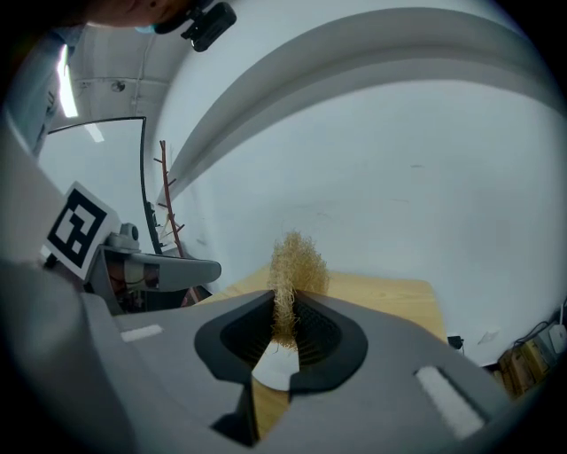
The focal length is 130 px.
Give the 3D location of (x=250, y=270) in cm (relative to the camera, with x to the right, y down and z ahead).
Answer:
(-21.0, 27.6, 76.5)

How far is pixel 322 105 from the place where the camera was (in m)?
0.336

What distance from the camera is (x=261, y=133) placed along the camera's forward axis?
493 mm

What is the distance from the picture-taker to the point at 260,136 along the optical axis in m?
0.499

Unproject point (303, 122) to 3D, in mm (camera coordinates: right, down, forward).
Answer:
(61, -346, 387)

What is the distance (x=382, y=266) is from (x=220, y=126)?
953 millimetres

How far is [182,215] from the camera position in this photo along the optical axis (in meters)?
1.338

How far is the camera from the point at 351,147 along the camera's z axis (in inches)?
12.91

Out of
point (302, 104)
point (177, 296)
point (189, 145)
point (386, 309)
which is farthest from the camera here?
point (189, 145)

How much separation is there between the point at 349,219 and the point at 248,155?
505mm

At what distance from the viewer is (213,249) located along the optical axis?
0.998m

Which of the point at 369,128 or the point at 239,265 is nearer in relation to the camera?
the point at 369,128

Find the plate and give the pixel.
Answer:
[272,367]

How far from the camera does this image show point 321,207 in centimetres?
43.0

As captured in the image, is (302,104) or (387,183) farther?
(302,104)

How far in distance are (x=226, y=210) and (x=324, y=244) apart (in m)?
0.601

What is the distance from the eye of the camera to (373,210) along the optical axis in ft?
1.098

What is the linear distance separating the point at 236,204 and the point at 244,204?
0.226 ft
